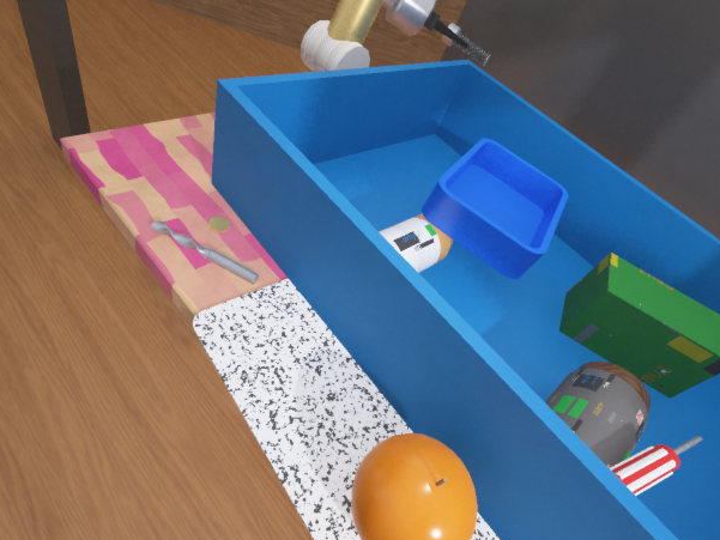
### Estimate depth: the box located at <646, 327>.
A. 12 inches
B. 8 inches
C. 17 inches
C. 17 inches

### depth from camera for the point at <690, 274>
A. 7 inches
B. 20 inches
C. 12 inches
B. 20 inches

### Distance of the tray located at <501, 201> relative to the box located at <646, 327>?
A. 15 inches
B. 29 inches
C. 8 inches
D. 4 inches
C. 8 inches

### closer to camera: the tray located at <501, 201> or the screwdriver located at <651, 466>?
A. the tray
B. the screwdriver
B. the screwdriver

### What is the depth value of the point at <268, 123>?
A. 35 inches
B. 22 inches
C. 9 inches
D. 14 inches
D. 14 inches

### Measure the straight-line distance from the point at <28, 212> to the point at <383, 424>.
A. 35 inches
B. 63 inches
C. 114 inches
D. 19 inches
B. 63 inches

